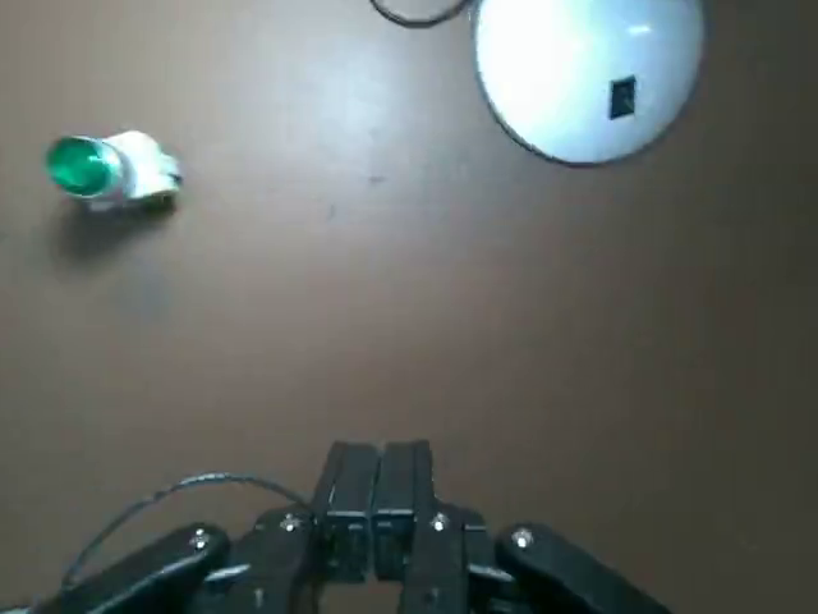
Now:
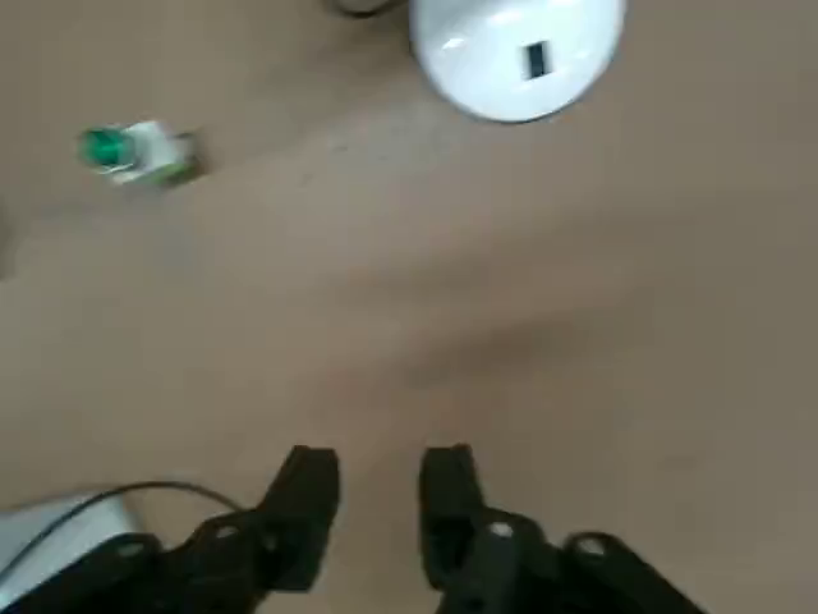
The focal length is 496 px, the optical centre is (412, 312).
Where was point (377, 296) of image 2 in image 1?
[409, 357]
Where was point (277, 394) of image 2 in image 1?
[277, 476]
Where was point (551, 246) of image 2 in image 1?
[608, 304]
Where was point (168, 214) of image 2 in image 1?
[144, 249]
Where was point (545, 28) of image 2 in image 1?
[625, 63]
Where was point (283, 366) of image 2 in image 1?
[286, 441]
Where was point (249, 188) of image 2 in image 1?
[258, 222]
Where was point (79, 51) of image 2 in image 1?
[28, 26]
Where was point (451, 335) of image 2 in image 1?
[492, 403]
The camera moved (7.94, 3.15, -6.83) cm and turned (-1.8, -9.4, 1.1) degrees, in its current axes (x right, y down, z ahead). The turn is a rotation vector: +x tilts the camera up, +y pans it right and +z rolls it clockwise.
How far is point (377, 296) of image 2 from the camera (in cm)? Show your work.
Match in image 1: (409, 357)
Lens distortion: small
With the camera's turn undone = (409, 357) rotated by (1.8, 9.4, -1.1) degrees = (492, 341)
Parallax in x = 492 - 377 = 115 px
Pixels from centre = 492 - 412 = 80 px
Depth = (focal length * move right - pixels from centre * move ahead) / parallax = (496 * 7.94 - 80 * (-6.83)) / 115 = (3938.24 - (-546.4)) / 115 = 4484.64 / 115 = 39.0 cm
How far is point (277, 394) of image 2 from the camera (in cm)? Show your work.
Match in image 1: (277, 476)
Lens distortion: small
With the camera's turn undone = (277, 476) rotated by (1.8, 9.4, -1.1) degrees = (365, 456)
Parallax in x = 365 - 277 = 88 px
Pixels from centre = 365 - 412 = -47 px
Depth = (focal length * move right - pixels from centre * move ahead) / parallax = (496 * 7.94 - (-47) * (-6.83)) / 88 = (3938.24 - 321.01) / 88 = 3617.23 / 88 = 41.1 cm
